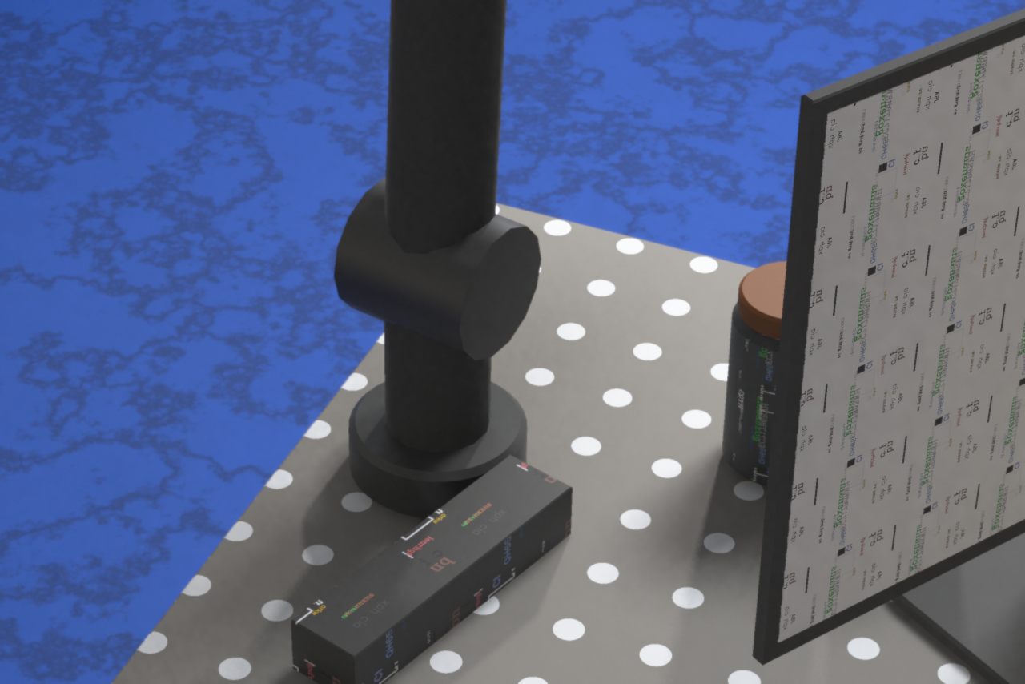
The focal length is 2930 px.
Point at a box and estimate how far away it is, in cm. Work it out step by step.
Location: (432, 577)
Edges: (402, 537), (463, 618)
Size in pixels = √((463 - 402)² + (618 - 537)²) = 101 px
True size ≈ 5.6 cm
Depth = focal length · true size / size in pixels = 2930 · 5.6 / 101 = 162.5 cm
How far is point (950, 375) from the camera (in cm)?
143.2
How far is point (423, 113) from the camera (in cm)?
155.5
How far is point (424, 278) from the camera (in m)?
1.601
